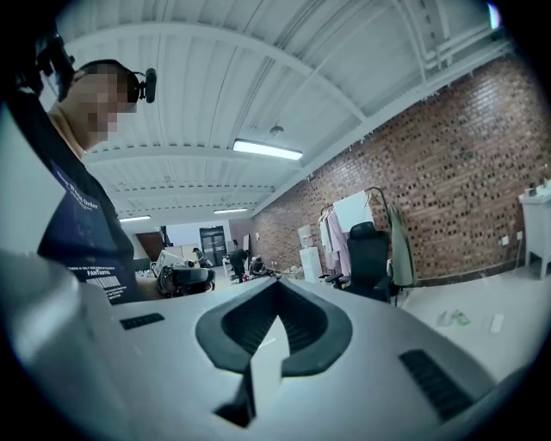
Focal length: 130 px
The spot at (328,178) lies at roughly 2.48 m from the camera.
From the viewpoint of this photo, the clothes rack at (356,219) is 1.66 m away.
The spot at (180,172) sits 2.36 m from the camera.
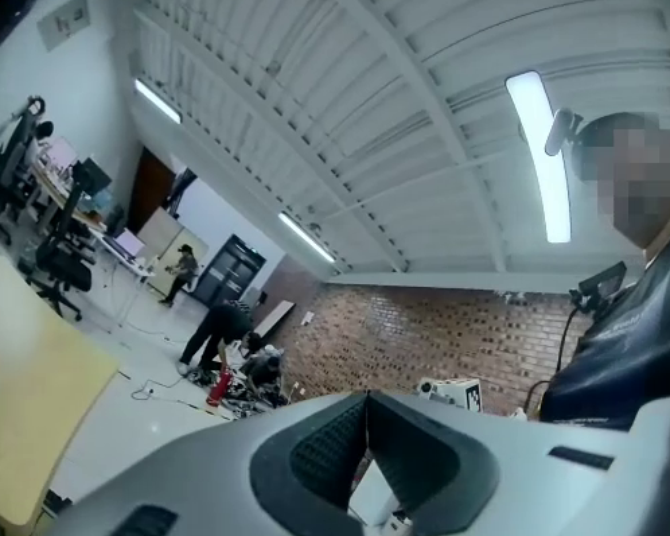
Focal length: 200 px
The spot at (194,212) lies at roughly 5.02 m from the camera.
From the viewpoint of this photo, the spot at (472,292) is 1.95 m away.
The spot at (349,278) sits 4.11 m from the camera.
